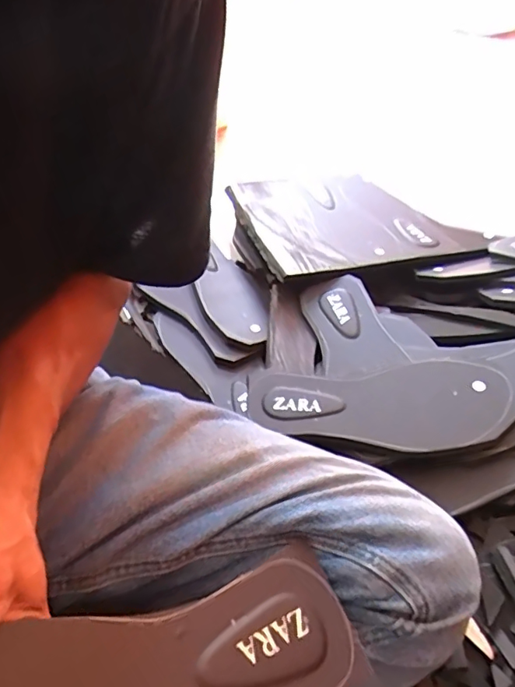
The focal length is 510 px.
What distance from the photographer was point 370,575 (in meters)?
0.307

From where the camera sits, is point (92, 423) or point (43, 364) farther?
point (92, 423)

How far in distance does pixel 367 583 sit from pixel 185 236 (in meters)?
0.252

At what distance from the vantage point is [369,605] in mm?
308

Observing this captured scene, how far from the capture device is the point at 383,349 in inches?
21.61

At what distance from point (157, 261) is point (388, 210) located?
492 mm

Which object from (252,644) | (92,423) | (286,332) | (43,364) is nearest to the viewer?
(252,644)

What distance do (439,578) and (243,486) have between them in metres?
0.135

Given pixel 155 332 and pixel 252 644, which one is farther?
pixel 155 332

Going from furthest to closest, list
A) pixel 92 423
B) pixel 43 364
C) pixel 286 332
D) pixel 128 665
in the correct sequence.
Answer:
pixel 286 332
pixel 92 423
pixel 43 364
pixel 128 665

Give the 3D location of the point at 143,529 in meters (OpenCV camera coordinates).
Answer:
(-0.075, 0.122, 0.336)

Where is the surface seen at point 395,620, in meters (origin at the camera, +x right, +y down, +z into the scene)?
(0.082, 0.164, 0.302)

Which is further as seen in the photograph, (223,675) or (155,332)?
(155,332)

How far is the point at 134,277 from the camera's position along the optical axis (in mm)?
356

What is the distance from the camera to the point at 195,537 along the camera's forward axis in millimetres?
326

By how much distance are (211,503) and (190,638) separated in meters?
0.098

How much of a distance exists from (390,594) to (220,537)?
0.360 ft

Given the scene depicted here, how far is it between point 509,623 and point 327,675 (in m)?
0.197

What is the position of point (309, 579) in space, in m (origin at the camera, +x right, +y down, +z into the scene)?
(0.031, 0.143, 0.309)

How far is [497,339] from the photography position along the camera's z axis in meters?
0.542

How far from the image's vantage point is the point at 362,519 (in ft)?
1.062

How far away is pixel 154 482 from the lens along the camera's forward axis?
1.146ft

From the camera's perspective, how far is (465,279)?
2.095ft
